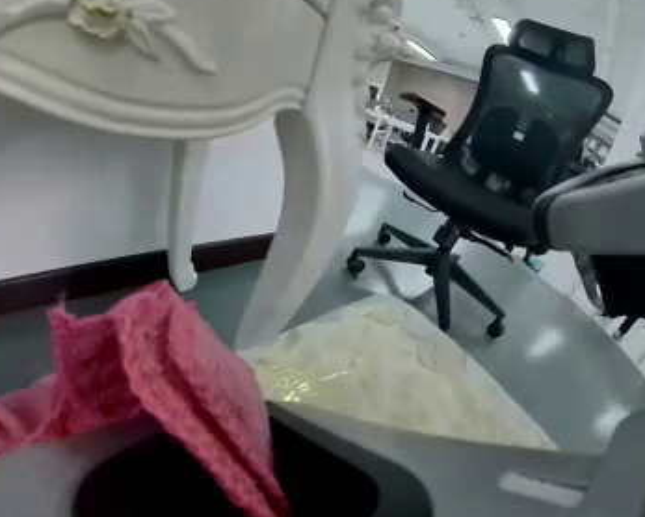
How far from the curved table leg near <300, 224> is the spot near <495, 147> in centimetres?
115.9 centimeters
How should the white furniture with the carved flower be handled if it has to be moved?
Lift it by its solid frame rather than dragging it, so its slender legs and carvings aren't damaged.
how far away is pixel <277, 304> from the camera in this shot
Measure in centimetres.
34.9 centimeters
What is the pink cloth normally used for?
A cloth like that is normally used for wiping and cleaning surfaces.
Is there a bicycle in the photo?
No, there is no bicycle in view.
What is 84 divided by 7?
84 divided by 7 is 12.
